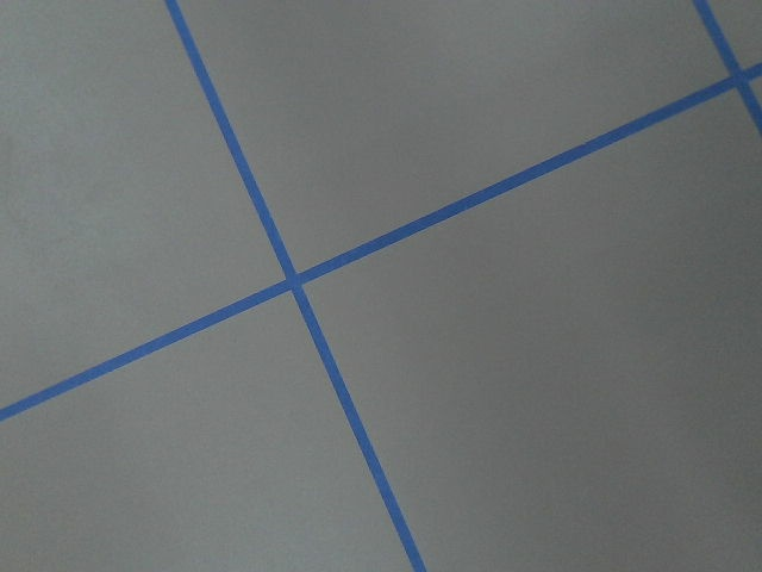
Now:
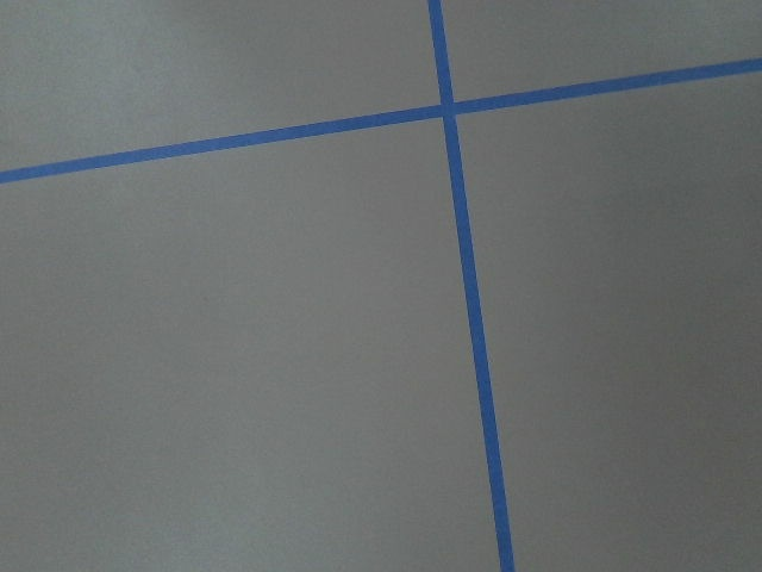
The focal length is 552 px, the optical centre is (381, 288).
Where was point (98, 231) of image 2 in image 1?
[33, 468]
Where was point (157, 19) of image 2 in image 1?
[23, 265]
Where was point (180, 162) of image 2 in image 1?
[84, 388]
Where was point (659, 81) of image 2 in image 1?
[474, 201]
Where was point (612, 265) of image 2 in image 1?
[480, 375]
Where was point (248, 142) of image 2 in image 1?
[137, 354]
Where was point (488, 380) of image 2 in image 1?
[405, 505]
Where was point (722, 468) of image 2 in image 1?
[622, 524]
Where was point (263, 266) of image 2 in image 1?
[184, 459]
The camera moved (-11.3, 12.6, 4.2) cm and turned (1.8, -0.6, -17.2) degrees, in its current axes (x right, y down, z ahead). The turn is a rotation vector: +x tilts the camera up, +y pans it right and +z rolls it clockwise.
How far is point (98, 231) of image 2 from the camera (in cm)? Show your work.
Match in image 1: (33, 468)
Lens distortion: small
Without the rotation = (33, 468) rotated by (-1.8, 0.6, 17.2) degrees = (-2, 375)
Disparity in y = 375 - 231 = 144 px
Pixels from centre = 375 - 288 = 87 px
Depth = (focal length * move down - pixels from centre * move ahead) / disparity = (552 * 12.6 - 87 * 4.2) / 144 = (6955.2 - 365.4) / 144 = 6589.8 / 144 = 45.8 cm
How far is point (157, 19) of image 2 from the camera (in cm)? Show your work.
Match in image 1: (23, 265)
Lens distortion: small
Without the rotation = (23, 265) rotated by (-1.8, 0.6, 17.2) degrees = (52, 179)
Disparity in y = 179 - 19 = 160 px
Pixels from centre = 179 - 288 = -109 px
Depth = (focal length * move down - pixels from centre * move ahead) / disparity = (552 * 12.6 - (-109) * 4.2) / 160 = (6955.2 - (-457.8)) / 160 = 7413 / 160 = 46.3 cm
